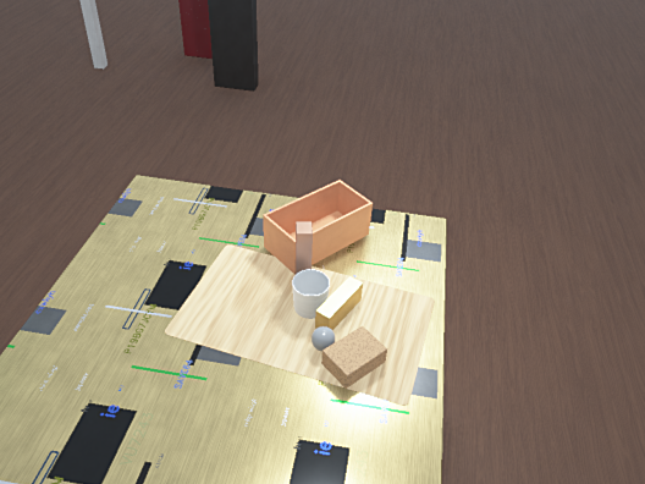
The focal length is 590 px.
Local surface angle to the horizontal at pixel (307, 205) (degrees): 90
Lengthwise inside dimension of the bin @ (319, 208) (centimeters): 19.8
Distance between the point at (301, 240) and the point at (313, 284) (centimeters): 10.1
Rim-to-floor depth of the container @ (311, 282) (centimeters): 6.1
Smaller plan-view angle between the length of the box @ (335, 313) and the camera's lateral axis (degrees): 54
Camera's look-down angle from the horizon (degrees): 41
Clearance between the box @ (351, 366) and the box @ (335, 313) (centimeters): 4.1
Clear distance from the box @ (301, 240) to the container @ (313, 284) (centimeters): 1.4
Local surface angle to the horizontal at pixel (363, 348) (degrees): 0
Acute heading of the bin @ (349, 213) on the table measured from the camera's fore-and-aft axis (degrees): 48
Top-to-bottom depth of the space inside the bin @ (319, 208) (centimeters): 8.2
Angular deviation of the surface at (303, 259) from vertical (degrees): 0
